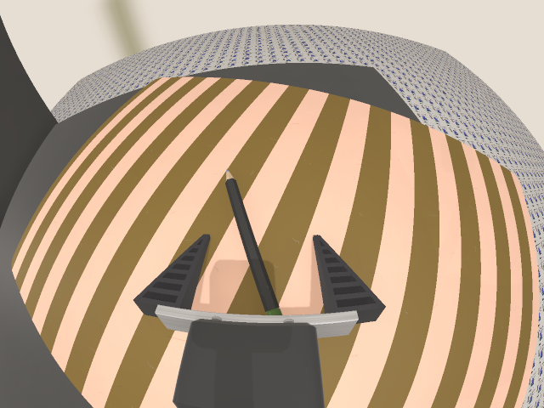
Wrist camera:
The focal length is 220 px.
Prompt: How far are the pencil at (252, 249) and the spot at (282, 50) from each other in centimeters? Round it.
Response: About 284 centimeters

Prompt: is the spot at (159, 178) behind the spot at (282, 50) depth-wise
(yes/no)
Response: No

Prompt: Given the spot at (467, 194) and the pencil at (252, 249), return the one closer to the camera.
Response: The pencil at (252, 249)

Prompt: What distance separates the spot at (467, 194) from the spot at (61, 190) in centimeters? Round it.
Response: About 53 centimeters

